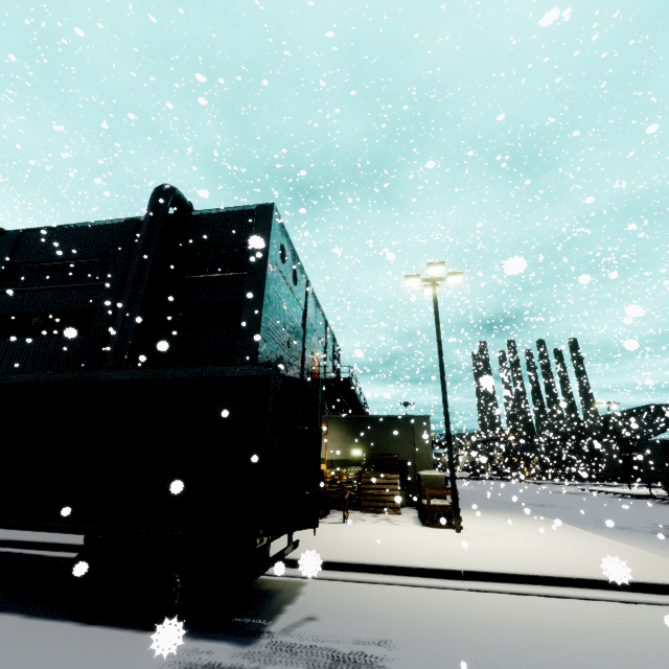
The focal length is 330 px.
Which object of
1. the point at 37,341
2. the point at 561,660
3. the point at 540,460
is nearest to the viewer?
the point at 561,660

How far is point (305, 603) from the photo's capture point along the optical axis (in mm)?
5945

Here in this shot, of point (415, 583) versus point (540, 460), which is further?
point (540, 460)

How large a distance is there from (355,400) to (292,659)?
1105 inches

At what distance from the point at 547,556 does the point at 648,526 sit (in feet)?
37.8

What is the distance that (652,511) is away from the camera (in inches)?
810

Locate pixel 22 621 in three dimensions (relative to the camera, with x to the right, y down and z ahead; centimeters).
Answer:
(-475, 437, 509)

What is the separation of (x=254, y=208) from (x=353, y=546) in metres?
16.2

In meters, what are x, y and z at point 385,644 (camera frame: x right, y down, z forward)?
(0.70, 4.30, 4.64)

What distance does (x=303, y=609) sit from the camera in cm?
569

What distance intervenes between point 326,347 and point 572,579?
25615 millimetres

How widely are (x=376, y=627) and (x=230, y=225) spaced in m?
17.6

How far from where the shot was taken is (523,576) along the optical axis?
22.9ft

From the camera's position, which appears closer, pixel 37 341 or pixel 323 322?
pixel 37 341

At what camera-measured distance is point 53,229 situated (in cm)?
2009

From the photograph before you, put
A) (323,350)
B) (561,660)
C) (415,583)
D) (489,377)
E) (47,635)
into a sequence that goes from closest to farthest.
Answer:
(489,377) → (561,660) → (47,635) → (415,583) → (323,350)

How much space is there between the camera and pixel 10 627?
489 centimetres

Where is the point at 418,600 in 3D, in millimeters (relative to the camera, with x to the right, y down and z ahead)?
(1561, 4937, 6207)

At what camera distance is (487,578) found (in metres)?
7.07

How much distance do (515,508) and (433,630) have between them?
52.8 feet

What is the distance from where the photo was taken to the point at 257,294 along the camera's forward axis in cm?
1586

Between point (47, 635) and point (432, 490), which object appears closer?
point (47, 635)

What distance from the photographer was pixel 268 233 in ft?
56.0
